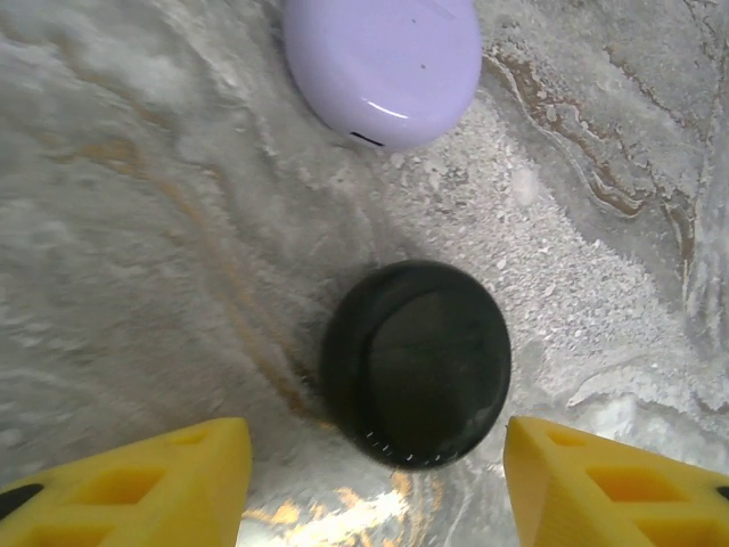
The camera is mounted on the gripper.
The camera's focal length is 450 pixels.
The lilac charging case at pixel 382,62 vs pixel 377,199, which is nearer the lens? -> That's the lilac charging case at pixel 382,62.
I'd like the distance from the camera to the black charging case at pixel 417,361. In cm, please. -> The black charging case at pixel 417,361 sits about 9.7 cm away.
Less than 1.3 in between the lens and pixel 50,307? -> No.
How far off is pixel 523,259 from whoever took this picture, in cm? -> Roughly 14.1 cm from the viewpoint.
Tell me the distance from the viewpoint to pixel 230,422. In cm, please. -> Roughly 8.4 cm from the viewpoint.
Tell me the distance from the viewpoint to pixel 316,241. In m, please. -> Estimated at 0.107 m.
